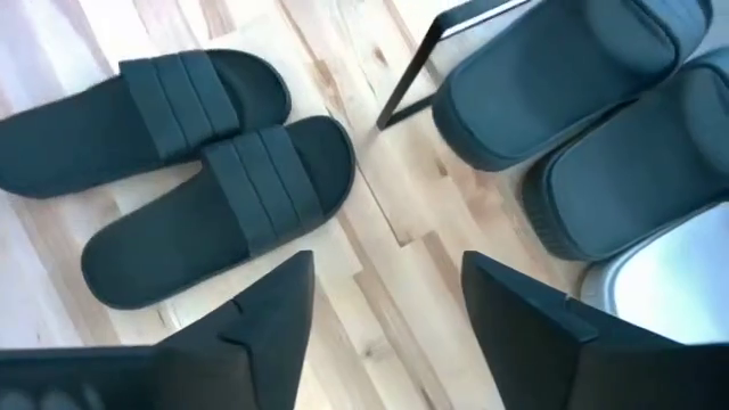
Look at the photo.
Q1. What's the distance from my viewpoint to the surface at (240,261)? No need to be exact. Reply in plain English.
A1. It's 0.33 m away.

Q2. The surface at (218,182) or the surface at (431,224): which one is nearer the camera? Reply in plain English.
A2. I'd say the surface at (218,182).

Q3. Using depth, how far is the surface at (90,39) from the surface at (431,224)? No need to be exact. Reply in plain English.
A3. I'd say 0.38 m.

